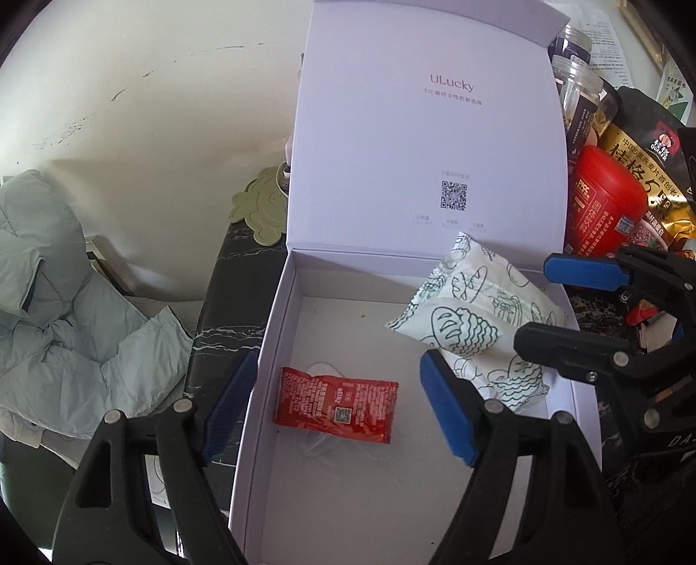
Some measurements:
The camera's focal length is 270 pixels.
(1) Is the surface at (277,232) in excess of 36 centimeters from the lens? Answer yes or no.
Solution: No.
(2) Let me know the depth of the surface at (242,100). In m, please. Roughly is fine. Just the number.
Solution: 0.28
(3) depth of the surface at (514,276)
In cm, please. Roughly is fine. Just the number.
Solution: 13
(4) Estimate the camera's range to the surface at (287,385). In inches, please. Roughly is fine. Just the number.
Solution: 6
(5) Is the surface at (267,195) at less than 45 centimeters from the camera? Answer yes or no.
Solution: Yes.
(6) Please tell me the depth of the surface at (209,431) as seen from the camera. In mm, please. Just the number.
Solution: 63
